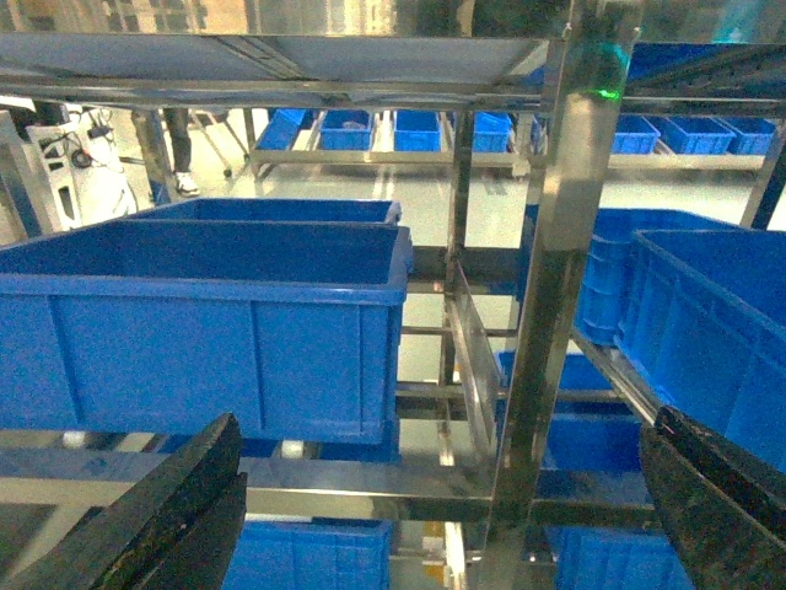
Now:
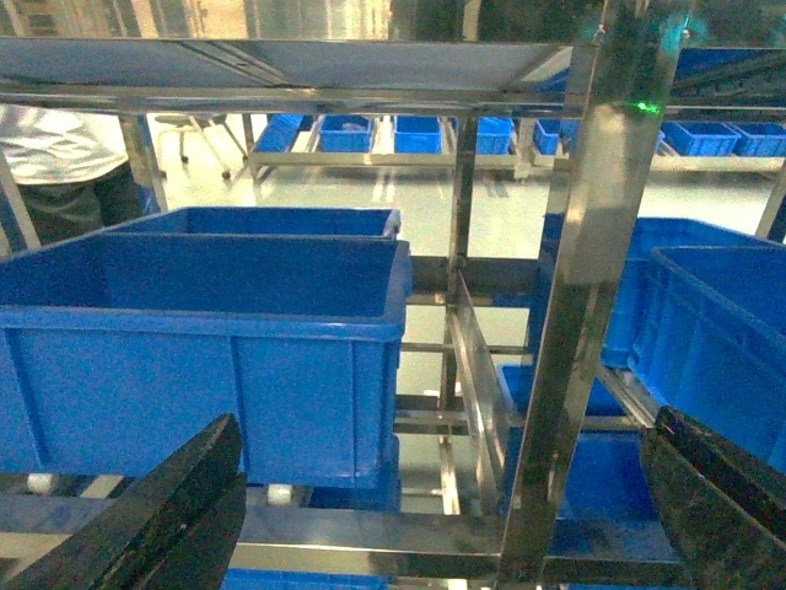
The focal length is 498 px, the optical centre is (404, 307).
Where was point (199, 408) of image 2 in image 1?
[220, 369]
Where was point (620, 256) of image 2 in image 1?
[591, 225]
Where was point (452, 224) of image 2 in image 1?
[450, 217]
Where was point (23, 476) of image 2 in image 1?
[59, 433]
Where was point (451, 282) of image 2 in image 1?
[449, 270]
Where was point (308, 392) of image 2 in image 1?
[319, 353]
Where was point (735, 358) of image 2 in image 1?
[704, 326]
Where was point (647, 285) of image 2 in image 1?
[631, 266]
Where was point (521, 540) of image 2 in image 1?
[509, 483]
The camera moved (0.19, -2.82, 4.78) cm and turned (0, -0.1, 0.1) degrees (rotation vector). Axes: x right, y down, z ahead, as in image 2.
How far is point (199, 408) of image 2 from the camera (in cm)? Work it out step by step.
In image 1: (220, 369)
Lens distortion: small
With the camera's turn undone = (220, 369) rotated by (0, 0.1, -0.1) degrees = (221, 369)
Parallax in y = 369 - 408 = -39 px
Pixels from centre = 369 - 307 = 62 px
Depth = (focal length * move down - pixels from centre * move ahead) / parallax = (498 * (-2.82) - 62 * 4.78) / (-39) = (-1404.36 - 296.36) / (-39) = -1700.72 / (-39) = 43.6 cm
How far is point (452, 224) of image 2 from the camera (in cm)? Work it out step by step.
In image 1: (450, 217)
Lens distortion: small
With the camera's turn undone = (450, 217) rotated by (0, 0.1, -0.1) degrees = (451, 217)
Parallax in y = 217 - 224 = -7 px, too small to triangulate
Estimated depth ≈ 103.6 cm
